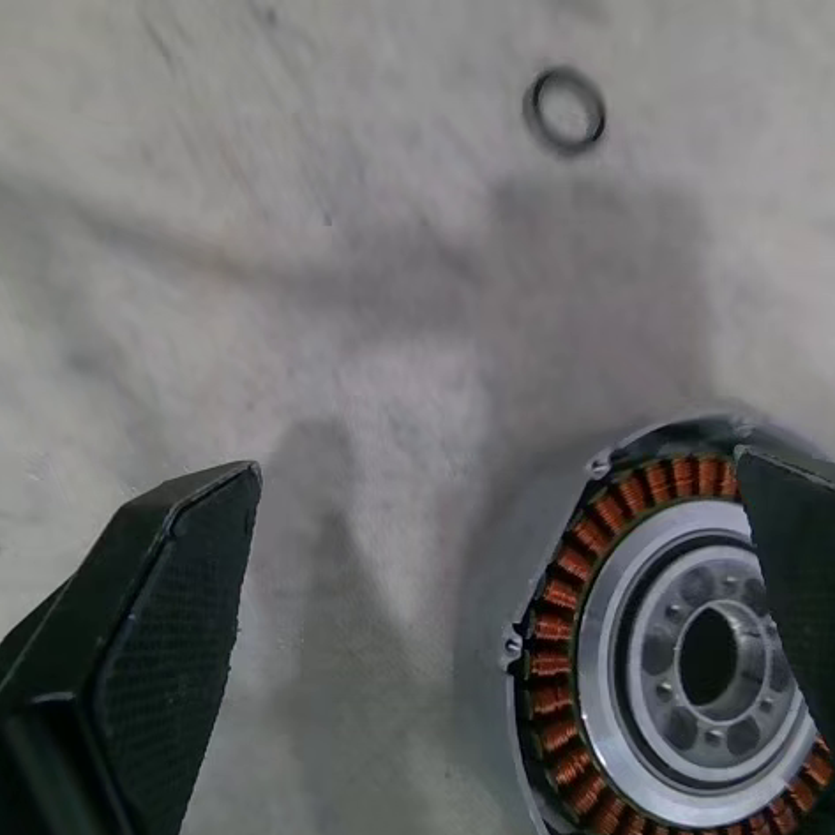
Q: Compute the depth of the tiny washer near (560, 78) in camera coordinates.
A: roughly 166 millimeters
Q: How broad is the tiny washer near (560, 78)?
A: roughly 21 millimeters
